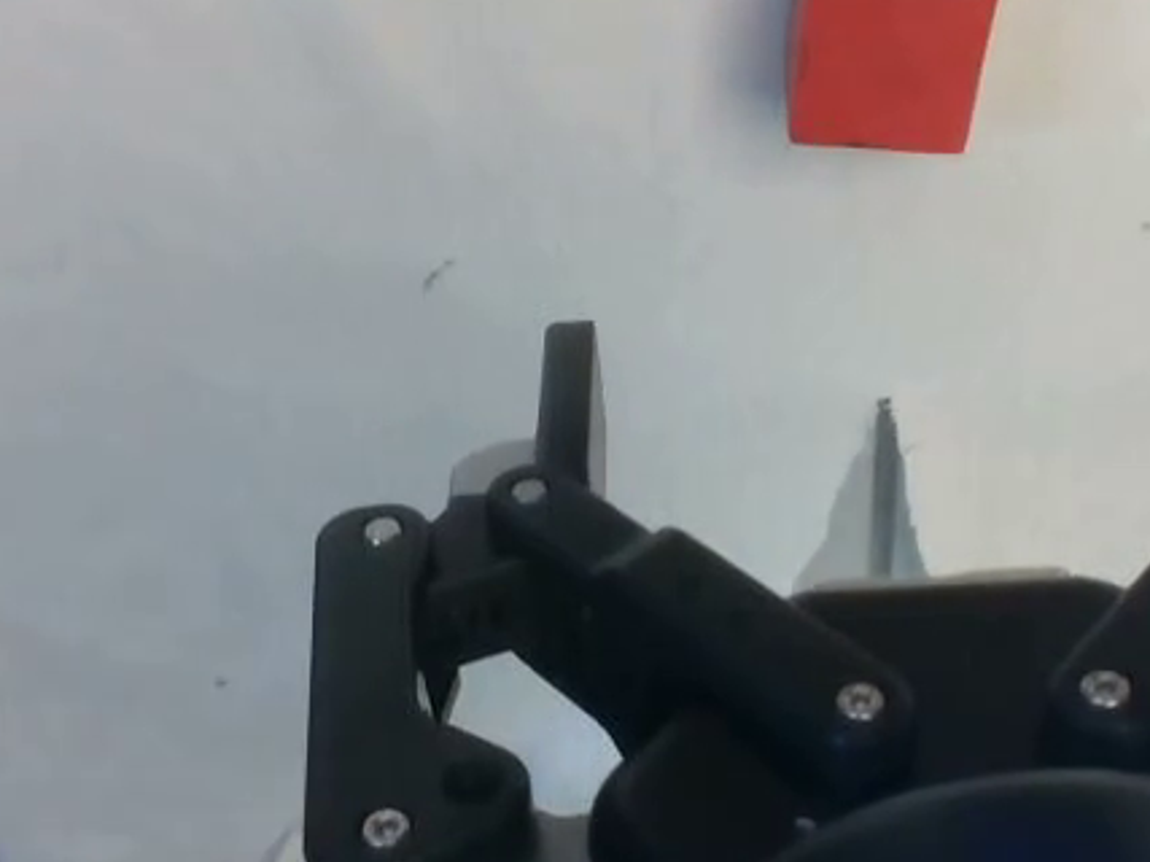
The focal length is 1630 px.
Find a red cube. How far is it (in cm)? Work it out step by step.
Pixel: (892, 20)
Edges: (790, 17), (989, 35)
Span in pixels = sqrt((989 - 790)^2 + (35 - 17)^2) = 200 px
Actual span ≈ 5.1 cm
Distance from the camera = focal length * actual span / span in pixels = 1630 * 5.1 / 200 = 41.6 cm
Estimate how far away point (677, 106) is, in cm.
49.1
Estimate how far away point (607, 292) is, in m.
0.533
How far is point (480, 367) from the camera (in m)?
0.554
